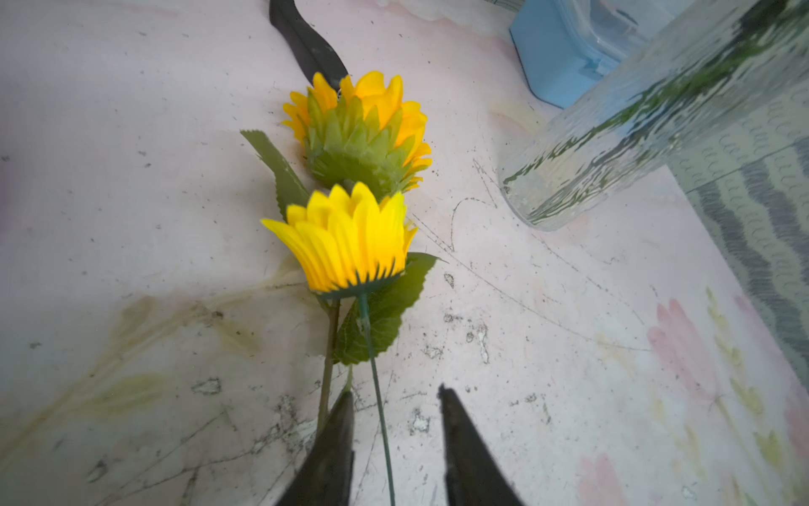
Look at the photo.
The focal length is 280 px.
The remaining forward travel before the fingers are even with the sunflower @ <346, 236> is 31 millimeters.
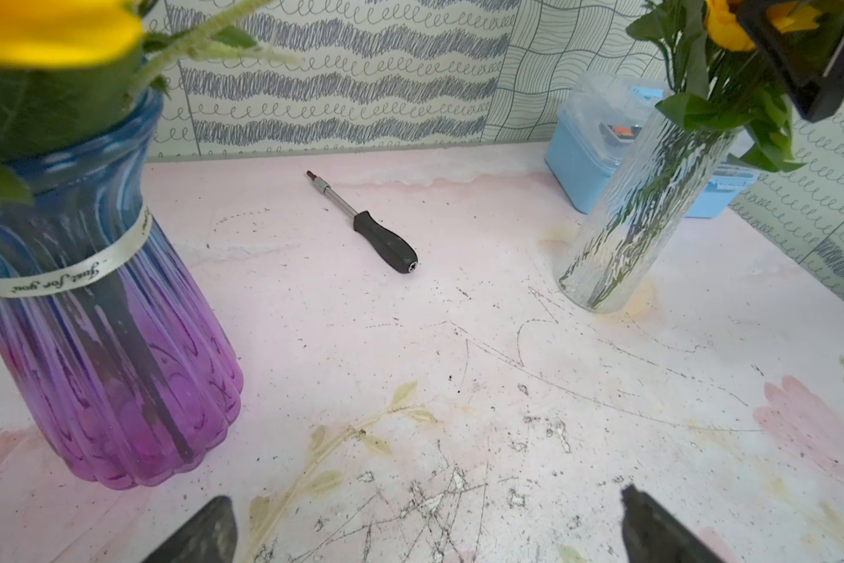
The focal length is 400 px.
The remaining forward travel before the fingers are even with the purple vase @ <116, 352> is 90 millimeters.
